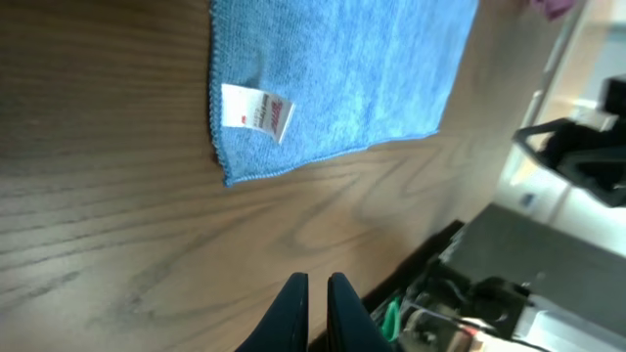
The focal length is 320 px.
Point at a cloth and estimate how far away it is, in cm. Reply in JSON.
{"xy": [357, 58], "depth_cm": 21.6}
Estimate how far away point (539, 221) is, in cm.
333.1
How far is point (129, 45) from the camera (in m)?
0.116
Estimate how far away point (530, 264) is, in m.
2.942
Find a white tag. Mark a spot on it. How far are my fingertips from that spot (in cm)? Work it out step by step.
Where the fingertips would meet: at (312, 289), depth ≈ 9.5 cm
White tag: at (255, 109), depth ≈ 16.1 cm
Forward = object depth − fingertip depth = 16.1 − 9.5 = 6.6 cm
Right of the fingertips ≈ -2.9 cm
Down from the fingertips ≈ -6.8 cm
Distance = √(forward² + right² + down²) = √(6.6² + (-2.9)² + (-6.8)²) = 9.9 cm
